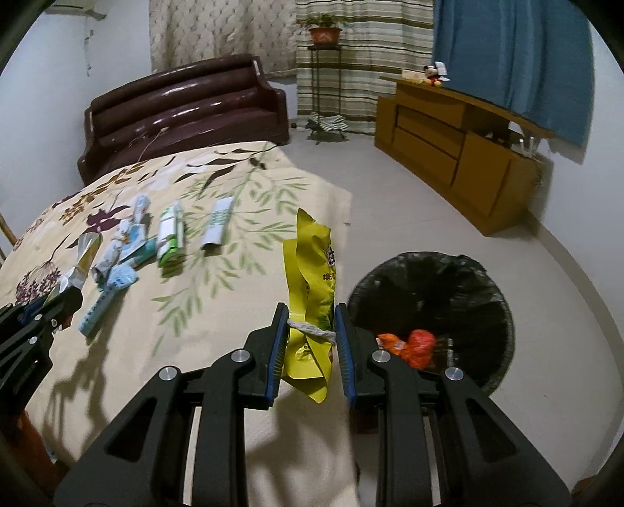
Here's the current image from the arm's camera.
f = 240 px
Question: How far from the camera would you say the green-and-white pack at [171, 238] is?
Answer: about 196 millimeters

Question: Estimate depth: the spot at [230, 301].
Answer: about 173 millimeters

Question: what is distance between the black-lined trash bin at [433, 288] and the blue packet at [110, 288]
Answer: about 432 millimeters

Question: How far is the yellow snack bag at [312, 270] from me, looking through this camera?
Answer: about 121 millimeters

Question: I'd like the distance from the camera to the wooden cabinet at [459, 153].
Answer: about 1121 millimeters

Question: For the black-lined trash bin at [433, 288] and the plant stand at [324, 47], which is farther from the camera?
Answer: the plant stand

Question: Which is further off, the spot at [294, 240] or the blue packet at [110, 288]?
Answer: the blue packet at [110, 288]

